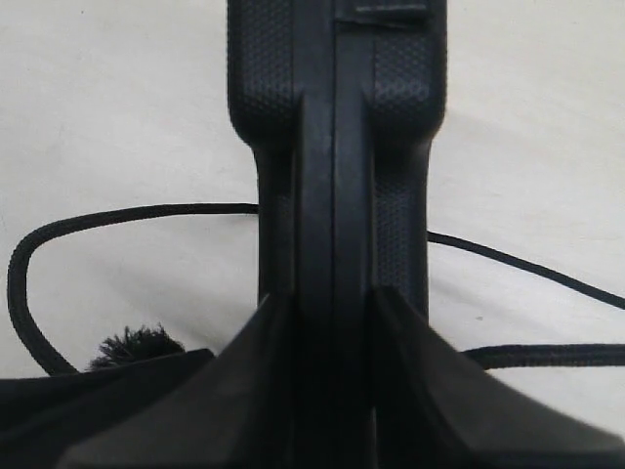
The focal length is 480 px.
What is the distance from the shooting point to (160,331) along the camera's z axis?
12.59 inches

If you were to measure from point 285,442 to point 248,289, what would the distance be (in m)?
0.22

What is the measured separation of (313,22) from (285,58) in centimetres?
1.1

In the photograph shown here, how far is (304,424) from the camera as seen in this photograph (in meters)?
0.11

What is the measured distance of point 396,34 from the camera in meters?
0.12

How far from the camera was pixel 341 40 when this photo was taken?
116 mm

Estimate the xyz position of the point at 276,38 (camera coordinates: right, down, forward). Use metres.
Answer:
(-0.008, -0.042, 0.116)

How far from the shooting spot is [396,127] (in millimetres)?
118

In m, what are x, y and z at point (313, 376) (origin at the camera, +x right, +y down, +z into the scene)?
(0.001, 0.037, 0.110)

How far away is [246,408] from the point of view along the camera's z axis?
0.07m

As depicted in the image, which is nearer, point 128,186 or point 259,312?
point 259,312

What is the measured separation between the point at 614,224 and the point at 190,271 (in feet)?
0.91

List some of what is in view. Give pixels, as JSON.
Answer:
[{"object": "cord strand", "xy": [128, 213]}]

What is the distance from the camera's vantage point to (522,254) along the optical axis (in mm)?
316

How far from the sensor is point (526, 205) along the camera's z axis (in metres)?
0.32

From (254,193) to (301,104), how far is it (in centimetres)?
21.1

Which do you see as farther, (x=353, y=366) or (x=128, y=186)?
(x=128, y=186)

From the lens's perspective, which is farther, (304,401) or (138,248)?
(138,248)
